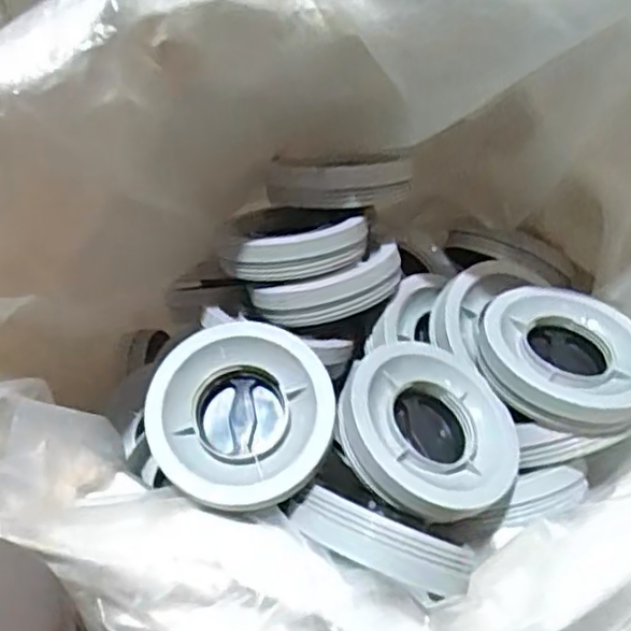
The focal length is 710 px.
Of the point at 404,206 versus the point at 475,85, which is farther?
the point at 404,206

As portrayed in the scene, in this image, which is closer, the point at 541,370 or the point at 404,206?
the point at 541,370

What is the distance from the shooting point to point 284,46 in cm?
46.3

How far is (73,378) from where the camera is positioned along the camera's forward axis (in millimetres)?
649

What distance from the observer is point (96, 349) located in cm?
67.0

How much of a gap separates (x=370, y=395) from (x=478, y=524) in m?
0.130

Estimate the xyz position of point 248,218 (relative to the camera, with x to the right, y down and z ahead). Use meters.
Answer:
(-0.063, -0.090, 0.654)

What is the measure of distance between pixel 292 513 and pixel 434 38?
332 millimetres

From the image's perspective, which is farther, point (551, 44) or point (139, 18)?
point (551, 44)

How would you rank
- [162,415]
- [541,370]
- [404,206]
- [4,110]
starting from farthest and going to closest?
[404,206], [541,370], [162,415], [4,110]

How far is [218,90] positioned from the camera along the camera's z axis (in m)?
0.480

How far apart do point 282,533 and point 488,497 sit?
14.6 cm

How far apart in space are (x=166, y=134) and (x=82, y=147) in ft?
0.207

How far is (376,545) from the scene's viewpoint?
1.555 ft

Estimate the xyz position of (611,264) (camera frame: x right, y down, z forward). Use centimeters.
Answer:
(24.4, -4.2, 60.5)

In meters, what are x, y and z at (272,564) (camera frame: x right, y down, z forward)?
(-0.029, 0.166, 0.475)

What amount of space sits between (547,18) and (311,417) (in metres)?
0.300

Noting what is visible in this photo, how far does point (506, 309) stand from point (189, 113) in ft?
0.973

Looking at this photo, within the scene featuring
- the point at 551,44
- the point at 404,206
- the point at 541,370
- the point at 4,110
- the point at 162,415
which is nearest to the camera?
the point at 4,110

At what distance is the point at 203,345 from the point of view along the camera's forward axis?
1.709ft

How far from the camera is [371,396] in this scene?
0.529 m

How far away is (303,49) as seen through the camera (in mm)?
469

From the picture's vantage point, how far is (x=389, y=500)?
19.73 inches
